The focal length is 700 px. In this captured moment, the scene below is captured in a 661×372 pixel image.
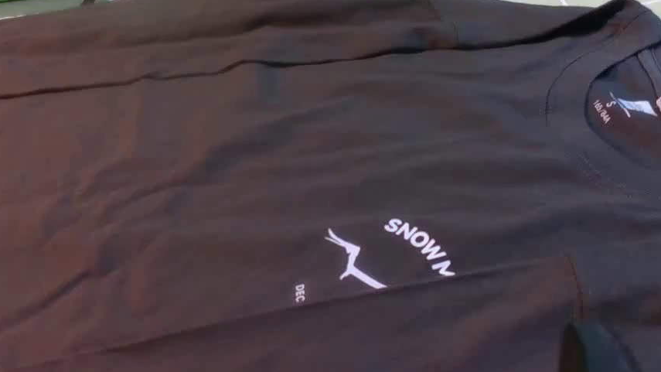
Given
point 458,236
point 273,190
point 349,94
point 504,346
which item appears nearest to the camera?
point 504,346

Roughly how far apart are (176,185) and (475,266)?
0.183m

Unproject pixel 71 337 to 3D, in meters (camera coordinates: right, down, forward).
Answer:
(-0.114, 0.068, 0.328)

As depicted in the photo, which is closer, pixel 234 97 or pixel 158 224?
pixel 158 224

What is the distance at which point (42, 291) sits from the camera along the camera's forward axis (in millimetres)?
356

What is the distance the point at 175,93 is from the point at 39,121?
9.0 centimetres

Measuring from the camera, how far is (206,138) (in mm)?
444

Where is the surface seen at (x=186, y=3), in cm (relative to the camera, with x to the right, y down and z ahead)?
(-11.9, -15.3, 60.6)

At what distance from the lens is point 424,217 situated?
35.1cm

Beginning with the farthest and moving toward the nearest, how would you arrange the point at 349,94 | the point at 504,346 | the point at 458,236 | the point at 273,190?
the point at 349,94 > the point at 273,190 > the point at 458,236 > the point at 504,346

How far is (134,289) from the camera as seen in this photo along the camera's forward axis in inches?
13.63

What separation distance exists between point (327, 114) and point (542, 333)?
21.4cm

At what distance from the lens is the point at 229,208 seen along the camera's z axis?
15.14 inches

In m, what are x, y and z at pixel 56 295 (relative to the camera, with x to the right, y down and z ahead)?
(-0.130, 0.053, 0.353)

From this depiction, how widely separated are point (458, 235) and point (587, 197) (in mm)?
70

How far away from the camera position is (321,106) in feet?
1.483

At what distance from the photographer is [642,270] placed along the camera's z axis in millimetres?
296

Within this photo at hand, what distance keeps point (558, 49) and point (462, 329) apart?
10.01 inches

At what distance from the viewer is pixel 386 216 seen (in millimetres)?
357

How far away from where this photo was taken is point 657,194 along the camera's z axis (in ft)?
1.105

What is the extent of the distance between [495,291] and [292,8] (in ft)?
1.080

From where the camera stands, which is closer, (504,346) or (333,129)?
(504,346)
